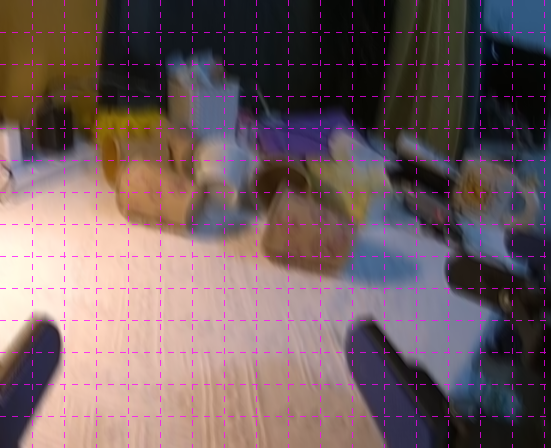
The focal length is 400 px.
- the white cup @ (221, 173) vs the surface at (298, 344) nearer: surface at (298, 344)
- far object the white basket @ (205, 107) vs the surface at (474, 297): white basket @ (205, 107)
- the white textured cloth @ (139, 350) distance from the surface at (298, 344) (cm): 12
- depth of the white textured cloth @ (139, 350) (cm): 26
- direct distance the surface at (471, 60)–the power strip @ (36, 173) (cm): 125
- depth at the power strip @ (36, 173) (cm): 45
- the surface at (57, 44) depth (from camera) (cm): 45
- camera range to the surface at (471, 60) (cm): 109
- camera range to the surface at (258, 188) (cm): 49
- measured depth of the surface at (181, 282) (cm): 35
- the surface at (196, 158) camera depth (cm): 49
